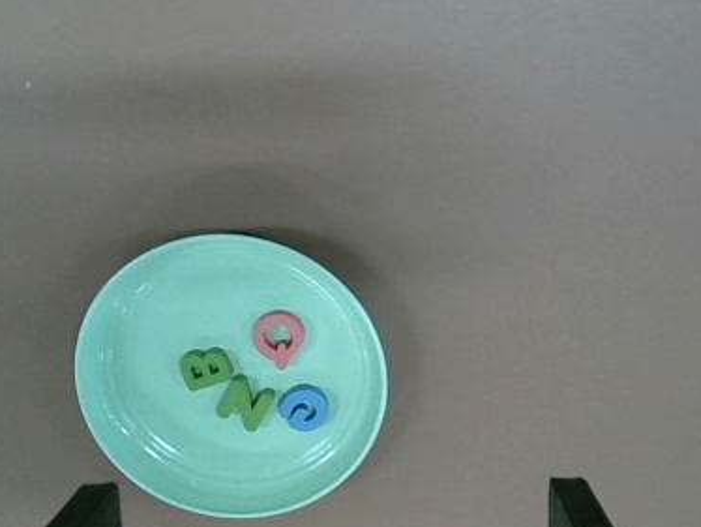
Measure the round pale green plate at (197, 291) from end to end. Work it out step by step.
Physical span ≈ 19.6 cm
Edges: (75, 376), (385, 376)
Apparent span = 385 − 75 = 310 px
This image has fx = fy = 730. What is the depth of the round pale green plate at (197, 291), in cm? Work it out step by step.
Depth = focal length × physical span / apparent span = 730 × 19.6 / 310 = 46.2 cm
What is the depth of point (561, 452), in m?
0.500
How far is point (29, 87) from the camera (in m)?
0.436
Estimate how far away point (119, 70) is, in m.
0.433
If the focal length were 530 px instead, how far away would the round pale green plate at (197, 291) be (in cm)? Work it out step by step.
Depth = focal length × physical span / apparent span = 530 × 19.6 / 310 = 33.5 cm
